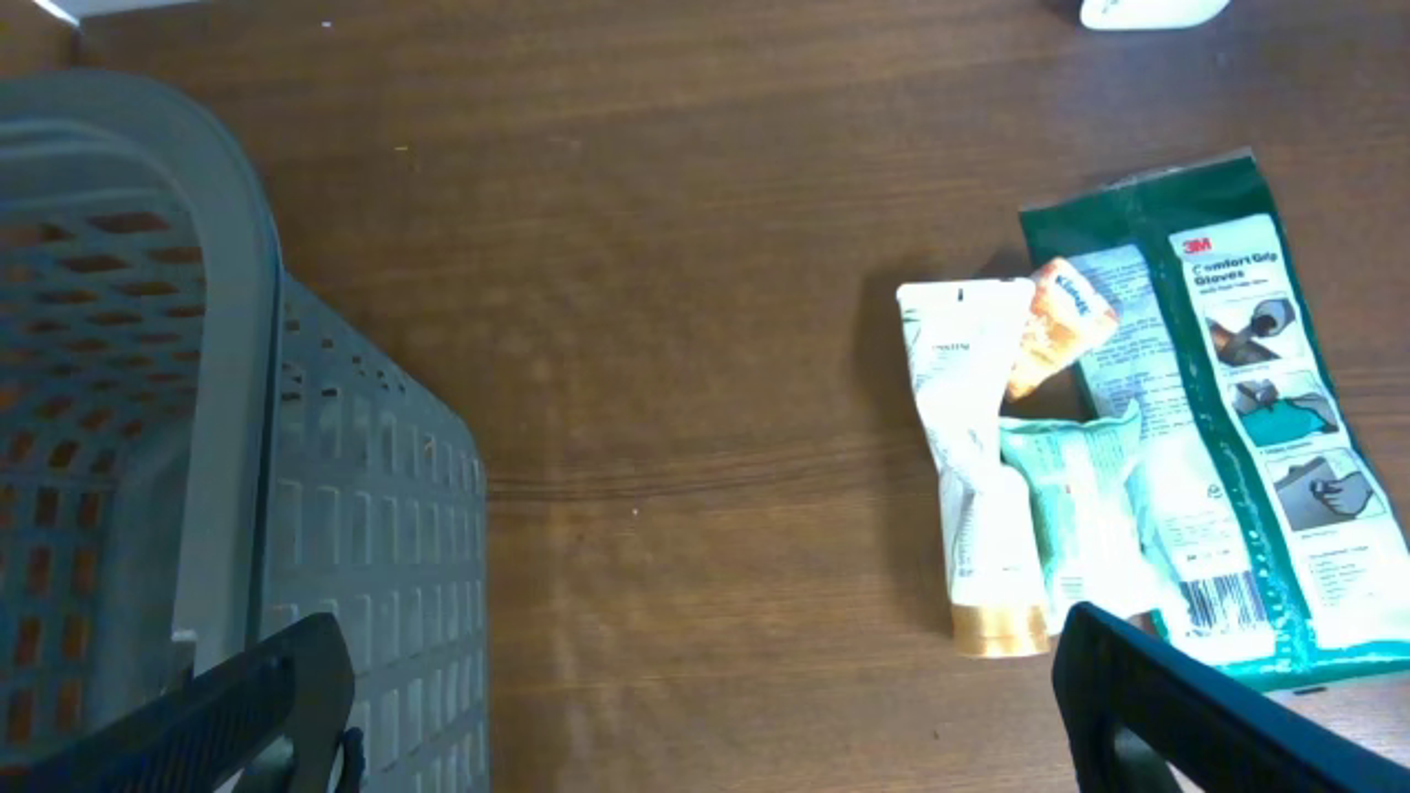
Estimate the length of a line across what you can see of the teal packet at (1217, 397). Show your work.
True span ≈ 30.8 cm
Opposite edges: (1142, 175), (1314, 684)
Span in pixels = √((1314 − 1142)² + (684 − 175)²) = 537 px
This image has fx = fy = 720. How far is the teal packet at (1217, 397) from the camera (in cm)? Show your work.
Depth = focal length × true span / span in pixels = 720 × 30.8 / 537 = 41.3 cm
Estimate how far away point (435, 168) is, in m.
0.500
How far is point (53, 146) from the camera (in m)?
0.192
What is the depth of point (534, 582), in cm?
43.4
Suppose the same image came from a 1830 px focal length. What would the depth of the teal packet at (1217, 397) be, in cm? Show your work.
Depth = focal length × true span / span in pixels = 1830 × 30.8 / 537 = 105.0 cm
